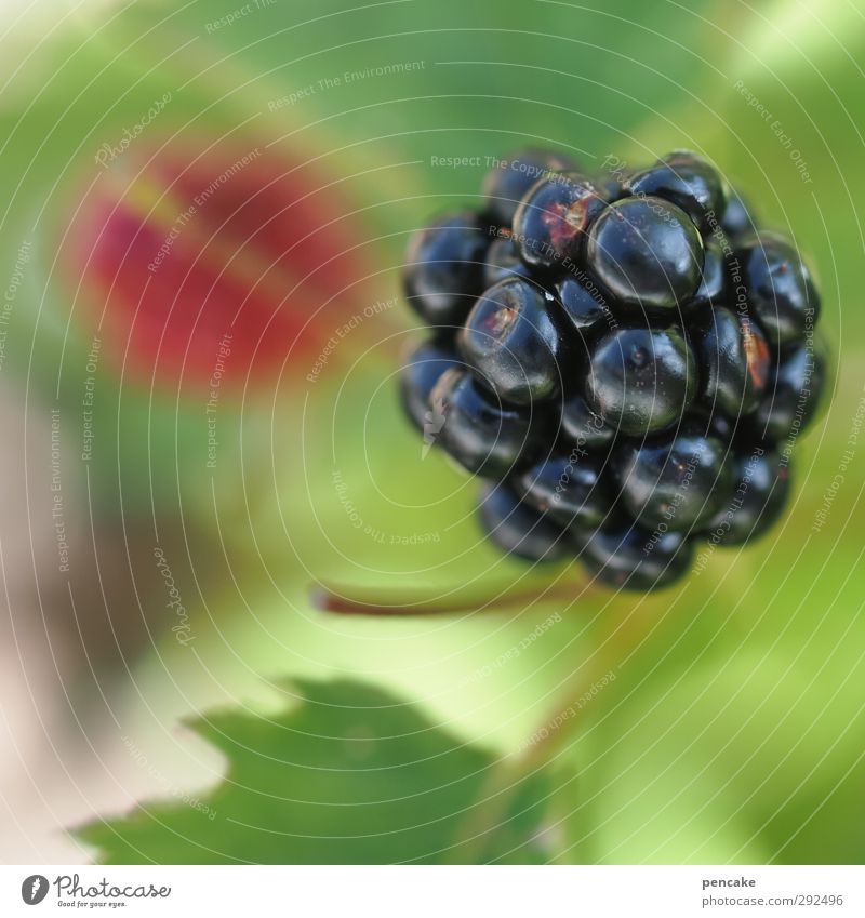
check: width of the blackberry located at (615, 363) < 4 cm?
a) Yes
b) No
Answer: a) Yes
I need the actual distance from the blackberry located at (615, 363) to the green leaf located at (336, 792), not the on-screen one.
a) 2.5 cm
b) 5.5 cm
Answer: a) 2.5 cm
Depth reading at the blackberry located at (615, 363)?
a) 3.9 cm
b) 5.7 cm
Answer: a) 3.9 cm
